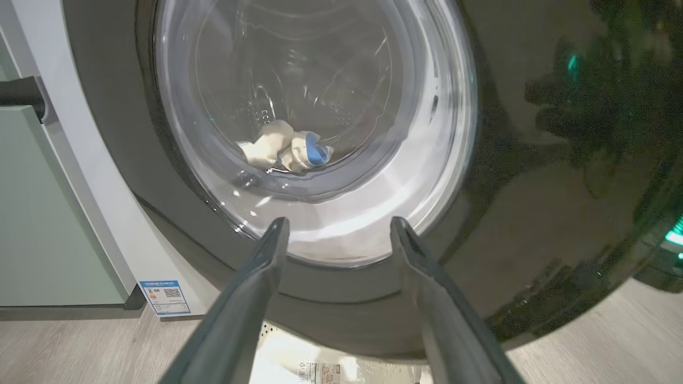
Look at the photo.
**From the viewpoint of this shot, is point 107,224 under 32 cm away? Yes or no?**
no

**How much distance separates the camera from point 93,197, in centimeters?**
38.8 cm or so.

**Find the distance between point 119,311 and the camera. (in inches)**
Approximately 23.4 in.

